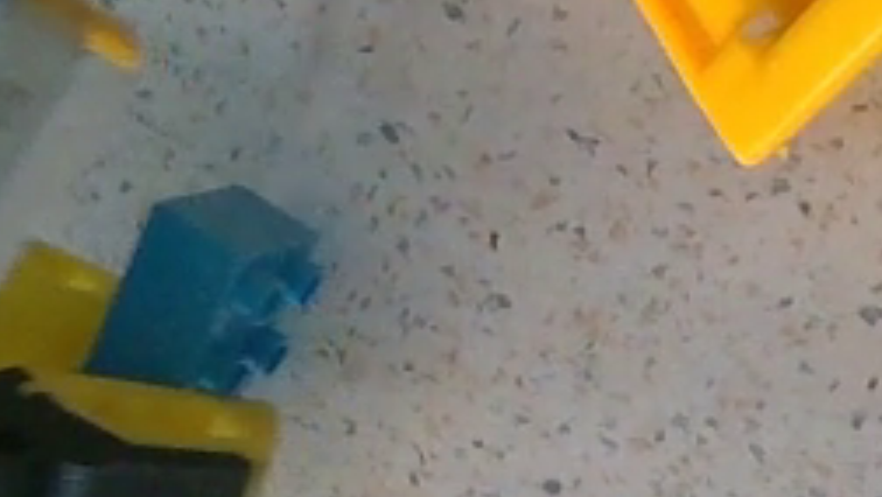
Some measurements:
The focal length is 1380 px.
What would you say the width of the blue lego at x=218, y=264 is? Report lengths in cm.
~2.8 cm
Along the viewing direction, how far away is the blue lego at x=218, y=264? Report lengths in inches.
~9.2 in
